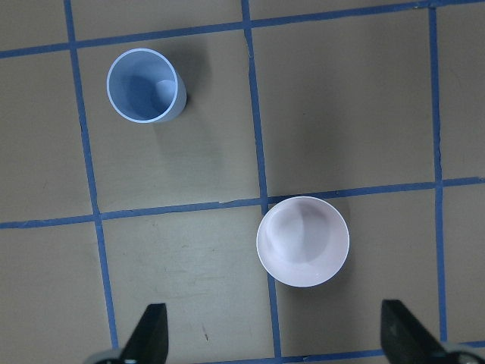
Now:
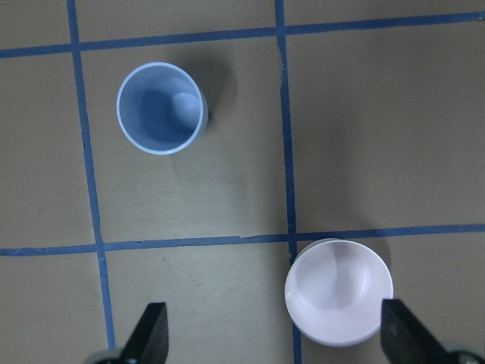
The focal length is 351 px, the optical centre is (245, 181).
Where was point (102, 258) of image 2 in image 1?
[99, 227]
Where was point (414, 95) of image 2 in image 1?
[361, 73]
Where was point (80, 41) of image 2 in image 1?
[77, 40]
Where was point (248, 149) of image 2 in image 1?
[223, 125]
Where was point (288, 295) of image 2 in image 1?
[262, 250]
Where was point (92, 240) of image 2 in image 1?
[90, 211]
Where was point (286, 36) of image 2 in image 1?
[252, 29]
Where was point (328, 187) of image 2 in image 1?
[292, 156]
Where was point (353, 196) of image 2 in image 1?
[314, 163]
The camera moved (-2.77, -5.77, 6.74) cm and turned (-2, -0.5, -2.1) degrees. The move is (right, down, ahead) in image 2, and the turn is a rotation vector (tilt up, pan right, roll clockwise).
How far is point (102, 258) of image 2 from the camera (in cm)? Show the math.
In image 1: (99, 227)
Lens distortion: small
Without the rotation = (99, 227) rotated by (2, 0.5, 2.1) degrees = (102, 209)
Shift in y = 209 − 258 = -49 px
Pixels from centre = 209 − 181 = 28 px
Depth = (focal length × move down − pixels from centre × move ahead) / shift = (351 × (-5.77) − 28 × 6.74) / (-49) = (-2025.27 − 188.72) / (-49) = -2213.99 / (-49) = 45.2 cm
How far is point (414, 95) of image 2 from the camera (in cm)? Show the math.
In image 1: (361, 73)
Lens distortion: small
Without the rotation = (361, 73) rotated by (2, 0.5, 2.1) degrees = (370, 64)
Shift in x = 370 − 414 = -44 px
Pixels from centre = 370 − 245 = 125 px
Depth = (focal length × move right − pixels from centre × move ahead) / shift = (351 × (-2.77) − 125 × 6.74) / (-44) = (-972.27 − 842.5) / (-44) = -1814.77 / (-44) = 41.2 cm
